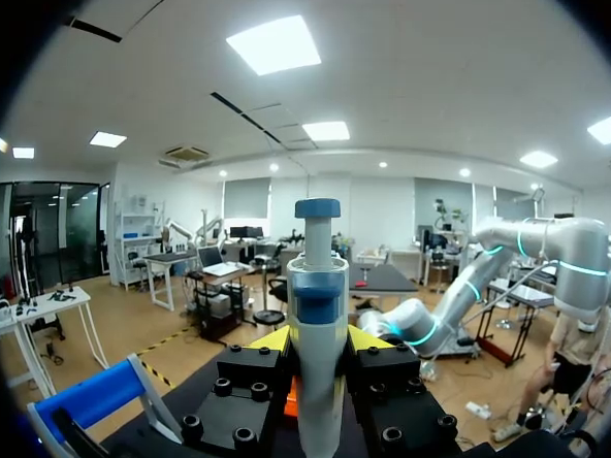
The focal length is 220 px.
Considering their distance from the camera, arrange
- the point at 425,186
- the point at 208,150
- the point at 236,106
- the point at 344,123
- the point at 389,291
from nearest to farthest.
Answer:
1. the point at 389,291
2. the point at 236,106
3. the point at 344,123
4. the point at 208,150
5. the point at 425,186

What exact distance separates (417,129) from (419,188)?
102.66 inches

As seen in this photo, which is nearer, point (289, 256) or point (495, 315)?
point (495, 315)

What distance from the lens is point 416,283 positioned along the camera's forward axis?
14.765ft

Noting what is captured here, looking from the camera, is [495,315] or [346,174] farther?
[346,174]

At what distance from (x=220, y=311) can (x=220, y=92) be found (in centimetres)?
253.8

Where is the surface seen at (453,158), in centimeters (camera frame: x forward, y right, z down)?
(306.1, 255.3, -129.9)

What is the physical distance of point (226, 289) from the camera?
9.547 feet

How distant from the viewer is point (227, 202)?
6.024 metres

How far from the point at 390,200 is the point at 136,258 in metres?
5.775

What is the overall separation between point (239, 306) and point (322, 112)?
8.853 feet

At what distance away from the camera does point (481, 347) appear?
154.7 centimetres

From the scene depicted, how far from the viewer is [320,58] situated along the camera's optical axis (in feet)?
4.359

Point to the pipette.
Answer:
(318,338)

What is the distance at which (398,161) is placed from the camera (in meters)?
3.783

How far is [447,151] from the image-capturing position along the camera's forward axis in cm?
301.9

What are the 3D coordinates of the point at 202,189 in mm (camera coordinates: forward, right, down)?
(5674, -2906, -1160)

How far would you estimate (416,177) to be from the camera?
4.794 m
